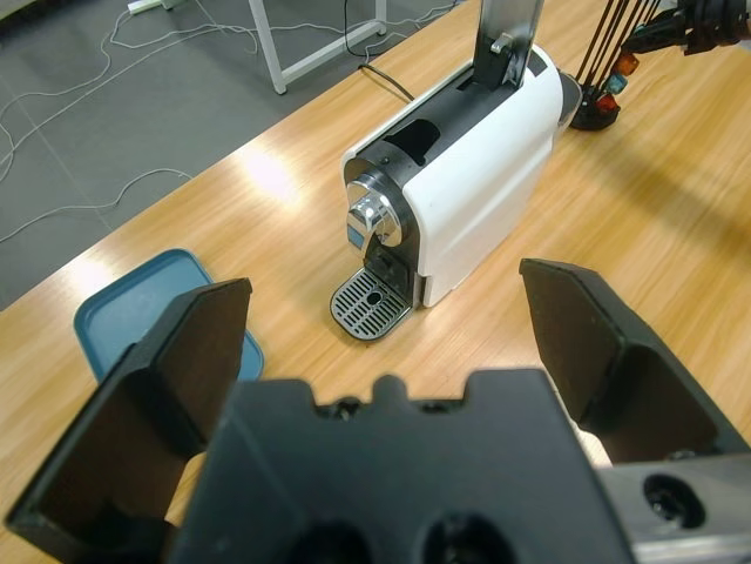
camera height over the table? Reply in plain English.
The camera is 0.406 m above the table.

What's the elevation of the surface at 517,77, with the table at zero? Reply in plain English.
Measured up from the table, the surface at 517,77 is at 0.219 m.

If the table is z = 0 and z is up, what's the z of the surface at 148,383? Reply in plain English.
Measured up from the table, the surface at 148,383 is at 0.334 m.

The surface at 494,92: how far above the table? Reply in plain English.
Relative to the table, the height of the surface at 494,92 is 0.214 m.

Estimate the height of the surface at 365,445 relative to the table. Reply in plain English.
Measured up from the table, the surface at 365,445 is at 0.353 m.

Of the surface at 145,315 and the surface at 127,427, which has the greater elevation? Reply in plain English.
Of the surface at 145,315 and the surface at 127,427, the surface at 127,427 is higher.

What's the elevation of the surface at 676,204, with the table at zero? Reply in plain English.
The surface at 676,204 is 0.000 m above the table.

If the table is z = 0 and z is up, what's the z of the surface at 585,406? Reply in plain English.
Measured up from the table, the surface at 585,406 is at 0.315 m.

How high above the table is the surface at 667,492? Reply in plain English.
The surface at 667,492 is 0.349 m above the table.

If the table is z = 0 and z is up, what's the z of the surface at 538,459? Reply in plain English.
Measured up from the table, the surface at 538,459 is at 0.355 m.

